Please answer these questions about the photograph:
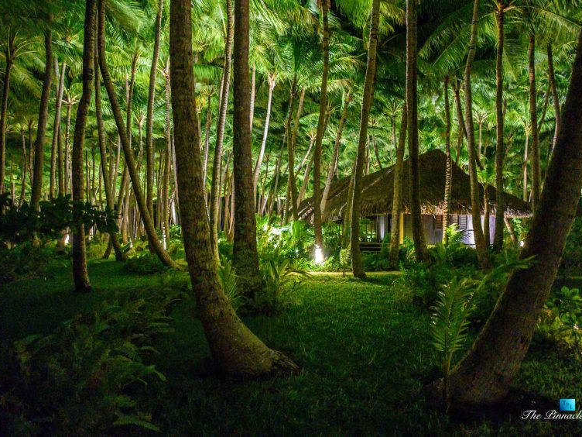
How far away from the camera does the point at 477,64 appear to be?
17.4 m

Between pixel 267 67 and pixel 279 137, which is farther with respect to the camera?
pixel 279 137

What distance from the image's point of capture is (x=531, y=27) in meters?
12.5

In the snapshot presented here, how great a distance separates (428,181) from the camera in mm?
18311

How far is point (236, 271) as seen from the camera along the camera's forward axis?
587 centimetres

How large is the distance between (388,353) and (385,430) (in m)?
1.53

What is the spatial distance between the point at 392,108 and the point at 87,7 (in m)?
19.3

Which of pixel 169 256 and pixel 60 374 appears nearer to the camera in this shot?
pixel 60 374

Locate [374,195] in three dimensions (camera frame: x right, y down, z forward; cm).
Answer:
(434, -118, 1802)

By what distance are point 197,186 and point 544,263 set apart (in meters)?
3.31

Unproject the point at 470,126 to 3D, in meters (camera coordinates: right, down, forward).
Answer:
(5.67, -2.90, 11.02)

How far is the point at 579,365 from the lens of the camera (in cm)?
407

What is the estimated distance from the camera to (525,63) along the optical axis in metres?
16.1

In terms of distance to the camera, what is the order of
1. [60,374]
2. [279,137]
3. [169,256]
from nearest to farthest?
[60,374] → [169,256] → [279,137]

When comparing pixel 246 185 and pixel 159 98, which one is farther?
pixel 159 98

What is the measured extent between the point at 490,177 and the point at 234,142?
14611 millimetres

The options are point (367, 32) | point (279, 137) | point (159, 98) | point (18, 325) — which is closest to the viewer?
point (18, 325)

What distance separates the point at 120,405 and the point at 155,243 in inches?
281

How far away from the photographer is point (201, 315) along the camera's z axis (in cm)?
361

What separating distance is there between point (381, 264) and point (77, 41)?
599 inches

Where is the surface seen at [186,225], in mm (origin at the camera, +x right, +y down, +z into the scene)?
(-1074, 68, 3613)

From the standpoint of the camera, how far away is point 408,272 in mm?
7109

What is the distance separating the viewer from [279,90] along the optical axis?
23.8 meters
